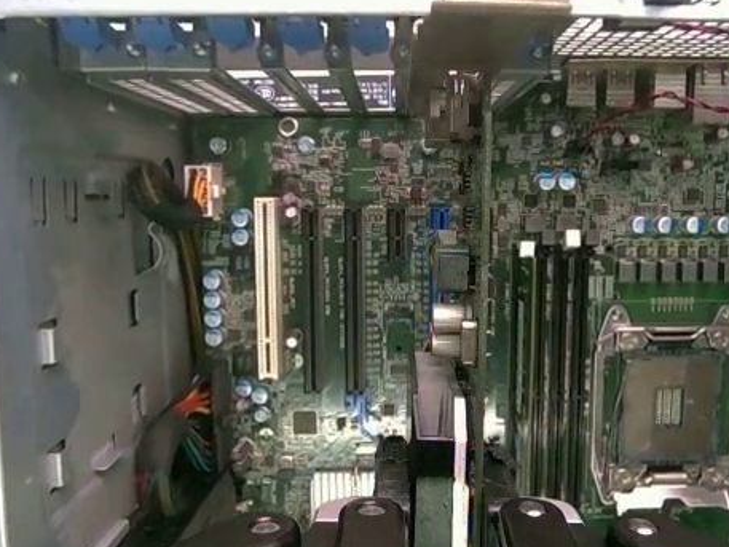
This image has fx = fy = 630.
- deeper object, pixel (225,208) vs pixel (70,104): Pixel (225,208).
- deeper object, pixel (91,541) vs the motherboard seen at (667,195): The motherboard seen at (667,195).
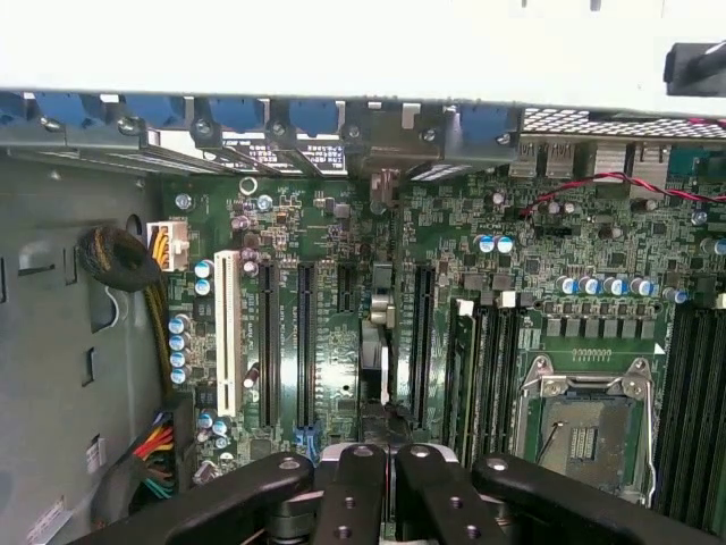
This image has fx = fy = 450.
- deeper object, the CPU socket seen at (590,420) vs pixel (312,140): The CPU socket seen at (590,420).
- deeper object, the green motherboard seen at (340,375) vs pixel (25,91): The green motherboard seen at (340,375).
